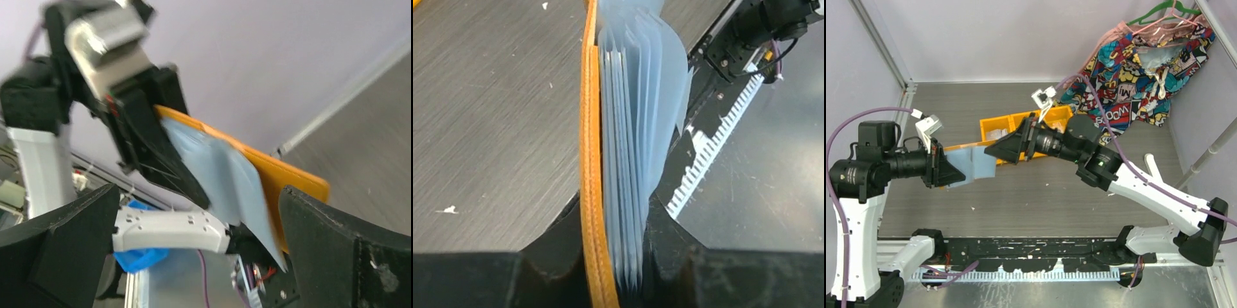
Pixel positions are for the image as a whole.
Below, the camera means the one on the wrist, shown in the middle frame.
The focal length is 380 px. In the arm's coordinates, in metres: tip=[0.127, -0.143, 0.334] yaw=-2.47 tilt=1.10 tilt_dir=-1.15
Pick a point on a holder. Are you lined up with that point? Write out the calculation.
Holder: pixel (639, 93)
Spot straight below the gripper: (499, 206)
Offset right in the image ≈ -0.023 m, ignoring height (the point only appears right of the landing spot because of the viewpoint)
Offset up in the image ≈ 0.019 m
Image right, in the arm's axes = (cos(yaw), sin(yaw)) = (cos(-2.47), sin(-2.47)) = (-0.783, -0.622)
Image up, in the arm's axes = (-sin(yaw), cos(yaw)) = (0.622, -0.783)
Move = offset right × image right + offset up × image up = -0.023 × (-0.783, -0.622) + 0.019 × (0.622, -0.783) = (0.030, -0.001) m
Target = tip + move = (0.127, -0.143) + (0.030, -0.001) = (0.157, -0.144) m
Length of the move = √(0.030² + (-0.001)²) = 0.030 m
Lined up (within 0.02 m)? 0.030 ≥ 0.02, so no
